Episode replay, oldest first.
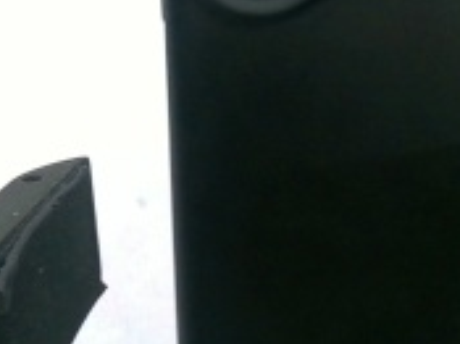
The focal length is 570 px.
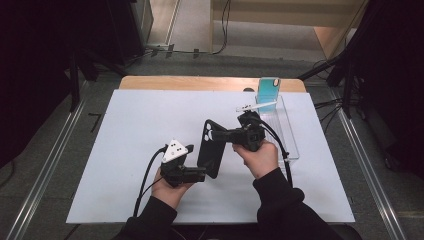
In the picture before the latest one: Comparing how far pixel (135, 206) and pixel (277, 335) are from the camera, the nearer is pixel (277, 335).
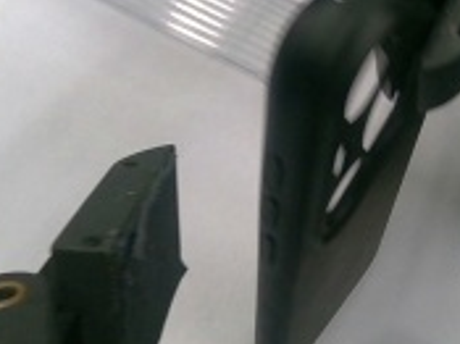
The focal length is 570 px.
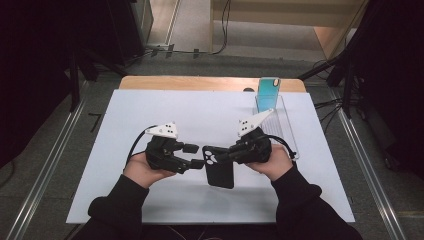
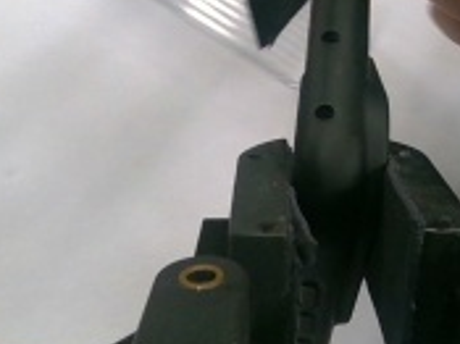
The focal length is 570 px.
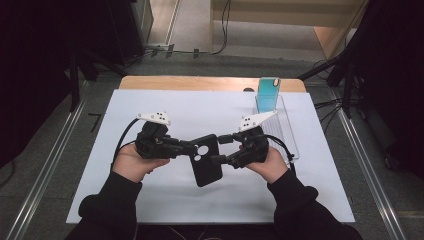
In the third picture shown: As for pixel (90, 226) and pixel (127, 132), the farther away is pixel (127, 132).
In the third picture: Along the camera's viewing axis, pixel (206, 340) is 0.23 m out.
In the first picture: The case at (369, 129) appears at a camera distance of 0.10 m.
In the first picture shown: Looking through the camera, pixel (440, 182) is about 0.09 m away.
